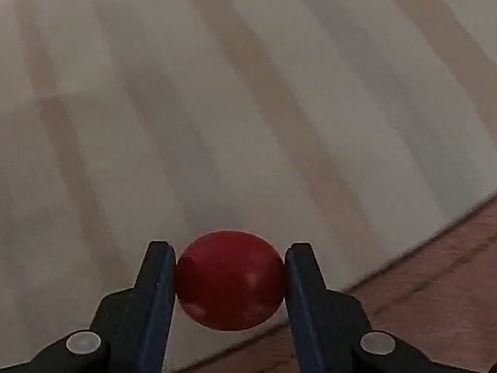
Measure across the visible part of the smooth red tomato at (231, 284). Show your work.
True span ~ 2.7 cm
Opposite edges: (231, 230), (231, 331)
Span in pixels = 331 - 230 = 101 px
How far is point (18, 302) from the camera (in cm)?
17.5
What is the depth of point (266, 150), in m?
0.163
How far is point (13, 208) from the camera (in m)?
0.187
